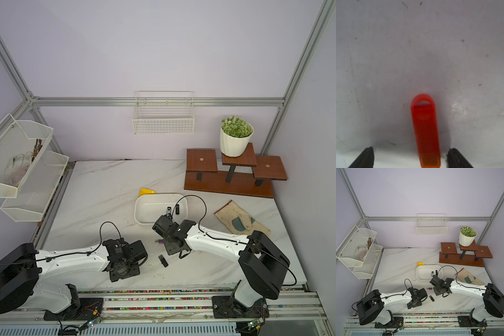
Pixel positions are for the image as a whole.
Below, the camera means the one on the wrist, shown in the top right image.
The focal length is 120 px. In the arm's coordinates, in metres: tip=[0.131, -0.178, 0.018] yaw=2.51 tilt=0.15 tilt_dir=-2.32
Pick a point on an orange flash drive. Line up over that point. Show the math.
Orange flash drive: pixel (426, 133)
Where the gripper would land: (412, 148)
Error right in the picture: about 0.009 m
Error up in the picture: about 0.021 m
Picture right, in the arm's axes = (cos(yaw), sin(yaw)) = (cos(2.51), sin(2.51)) = (-0.807, 0.590)
Picture up, in the arm's axes = (-sin(yaw), cos(yaw)) = (-0.590, -0.807)
Move = error right * picture right + error up * picture up = 0.009 * (-0.807, 0.590) + 0.021 * (-0.590, -0.807) = (-0.020, -0.012) m
Goal = tip + move = (0.131, -0.178) + (-0.020, -0.012) = (0.111, -0.190) m
Distance to move = sqrt((-0.020)^2 + (-0.012)^2) = 0.023 m
Lined up to begin with (within 0.02 m)? 0.023 >= 0.02, so no
